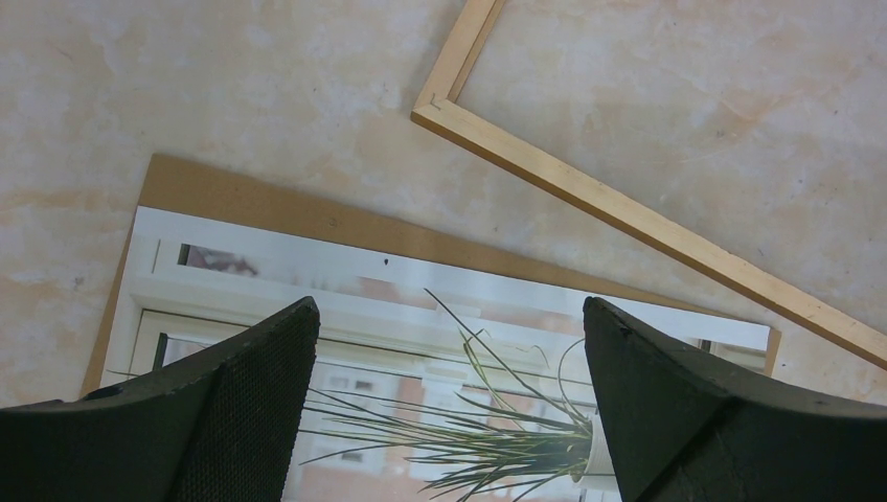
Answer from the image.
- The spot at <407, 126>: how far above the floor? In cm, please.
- It's 0.0 cm up.
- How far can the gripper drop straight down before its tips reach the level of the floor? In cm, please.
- I'd estimate 12.3 cm.
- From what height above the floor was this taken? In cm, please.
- It's 27.2 cm up.
